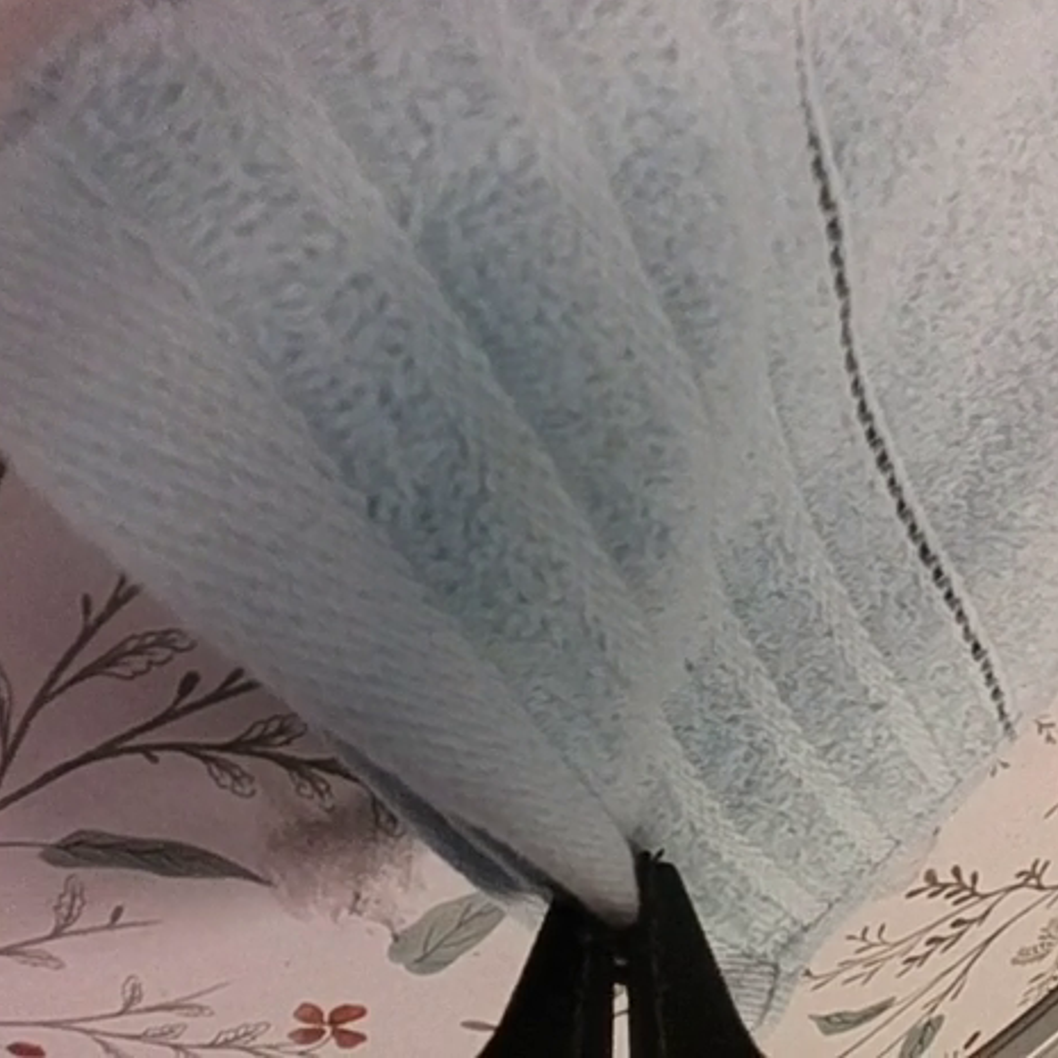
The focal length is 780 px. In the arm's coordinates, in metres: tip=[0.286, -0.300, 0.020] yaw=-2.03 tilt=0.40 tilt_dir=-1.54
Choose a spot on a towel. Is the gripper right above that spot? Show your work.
Towel: at (649, 419)
Going straight down, the gripper lands at: (601, 856)
Gap right in the picture ~ 0.007 m
Gap up in the picture ~ 0.060 m
Picture right, in the arm's axes = (cos(yaw), sin(yaw)) = (cos(-2.03), sin(-2.03)) = (-0.443, -0.896)
Picture up, in the arm's axes = (-sin(yaw), cos(yaw)) = (0.896, -0.443)
Move = gap right * picture right + gap up * picture up = 0.007 * (-0.443, -0.896) + 0.060 * (0.896, -0.443) = (0.051, -0.033) m
Goal = tip + move = (0.286, -0.300) + (0.051, -0.033) = (0.337, -0.333) m
Length of the move = sqrt(0.051**2 + (-0.033)**2) = 0.061 m
Lined up (within 0.02 m)? 0.061 >= 0.02, so no
